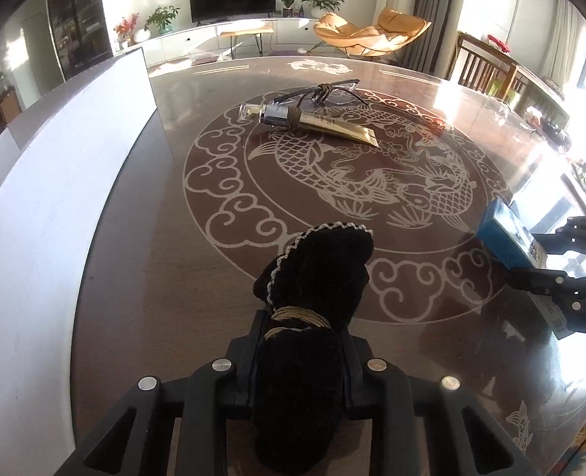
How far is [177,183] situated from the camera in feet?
0.621

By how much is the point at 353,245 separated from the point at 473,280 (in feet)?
0.396

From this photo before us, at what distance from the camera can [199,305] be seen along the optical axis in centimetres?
13.3

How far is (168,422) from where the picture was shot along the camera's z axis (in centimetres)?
5.8

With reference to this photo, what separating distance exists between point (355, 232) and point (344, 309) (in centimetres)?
3.3

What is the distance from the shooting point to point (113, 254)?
5.88 inches

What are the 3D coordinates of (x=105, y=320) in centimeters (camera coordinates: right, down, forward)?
(-12.3, 5.1, 12.2)

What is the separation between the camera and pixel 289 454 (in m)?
0.062

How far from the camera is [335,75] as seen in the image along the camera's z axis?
1.144 feet

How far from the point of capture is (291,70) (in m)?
0.357

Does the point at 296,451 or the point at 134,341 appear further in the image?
the point at 134,341

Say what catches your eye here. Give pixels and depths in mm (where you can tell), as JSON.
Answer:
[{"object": "tall white board", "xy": [59, 176]}, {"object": "dark round table", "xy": [140, 257], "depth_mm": 149}, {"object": "box", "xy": [504, 237], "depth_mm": 135}, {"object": "gold tube", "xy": [314, 122], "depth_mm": 218}, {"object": "black velvet pouch", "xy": [314, 273], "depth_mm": 100}]

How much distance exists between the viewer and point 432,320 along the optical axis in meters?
0.131

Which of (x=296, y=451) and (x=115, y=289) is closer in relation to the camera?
(x=296, y=451)

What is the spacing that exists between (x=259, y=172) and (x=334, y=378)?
16.5 centimetres

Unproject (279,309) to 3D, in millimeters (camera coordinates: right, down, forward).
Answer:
(-6, 29, 100)

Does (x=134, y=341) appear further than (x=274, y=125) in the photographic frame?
No

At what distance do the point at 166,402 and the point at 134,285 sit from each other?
102 millimetres
